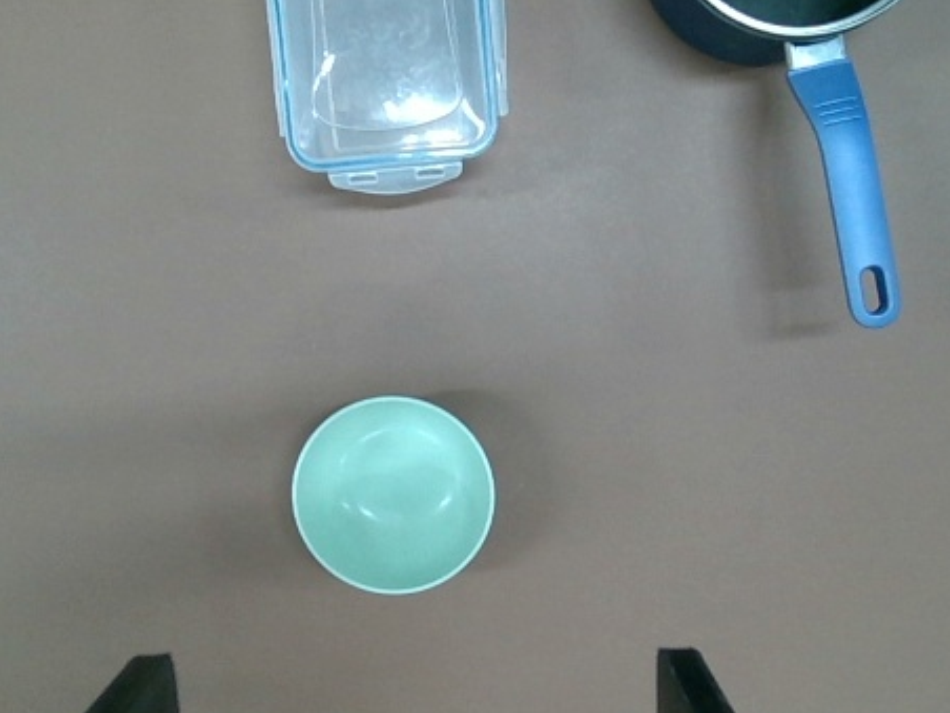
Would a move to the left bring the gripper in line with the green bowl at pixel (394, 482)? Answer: Yes
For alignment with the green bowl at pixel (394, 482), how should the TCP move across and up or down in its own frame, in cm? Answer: Left 4 centimetres and down 7 centimetres
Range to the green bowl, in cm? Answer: 58 centimetres
